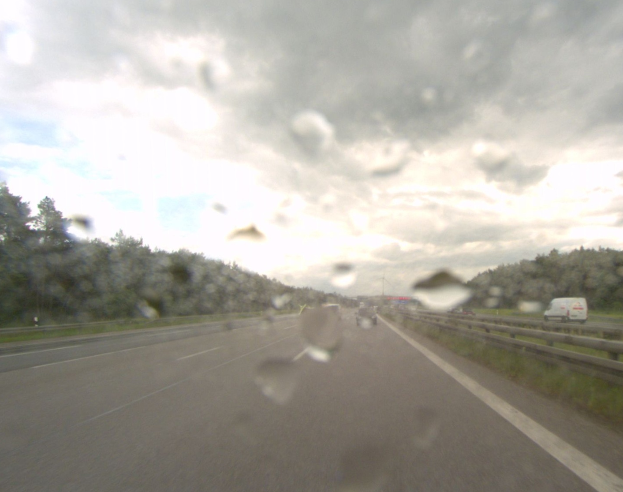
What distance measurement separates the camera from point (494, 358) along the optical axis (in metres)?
9.32

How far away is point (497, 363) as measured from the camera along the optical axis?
28.6 feet

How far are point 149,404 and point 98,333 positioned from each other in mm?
27926

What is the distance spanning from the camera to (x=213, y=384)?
29.0 feet

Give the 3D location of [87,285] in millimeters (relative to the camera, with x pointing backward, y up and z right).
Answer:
(-53227, -5277, -27165)

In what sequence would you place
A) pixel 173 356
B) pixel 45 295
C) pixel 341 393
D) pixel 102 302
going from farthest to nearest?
pixel 102 302
pixel 45 295
pixel 173 356
pixel 341 393

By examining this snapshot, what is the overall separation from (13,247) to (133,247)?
28.1 metres

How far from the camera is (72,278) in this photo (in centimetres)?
5260

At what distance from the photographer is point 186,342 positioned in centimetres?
2078

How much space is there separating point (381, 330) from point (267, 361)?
13368mm

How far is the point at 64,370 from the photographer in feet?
39.6

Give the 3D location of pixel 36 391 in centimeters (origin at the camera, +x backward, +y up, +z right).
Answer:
(-909, -321, -588)

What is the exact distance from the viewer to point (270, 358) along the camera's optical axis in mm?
12827

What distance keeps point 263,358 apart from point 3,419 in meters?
7.12

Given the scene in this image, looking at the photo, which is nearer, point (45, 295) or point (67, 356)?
point (67, 356)

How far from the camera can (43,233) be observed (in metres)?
46.2

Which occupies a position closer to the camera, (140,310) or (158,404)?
(158,404)

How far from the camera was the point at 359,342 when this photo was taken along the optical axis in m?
16.9

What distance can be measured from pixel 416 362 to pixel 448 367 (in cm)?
131

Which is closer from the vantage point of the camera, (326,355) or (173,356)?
(326,355)

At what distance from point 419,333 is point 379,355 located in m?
8.12

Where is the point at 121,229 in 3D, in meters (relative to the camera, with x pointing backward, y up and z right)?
(-72.42, 2.03, -30.81)

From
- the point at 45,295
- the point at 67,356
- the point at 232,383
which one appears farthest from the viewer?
the point at 45,295
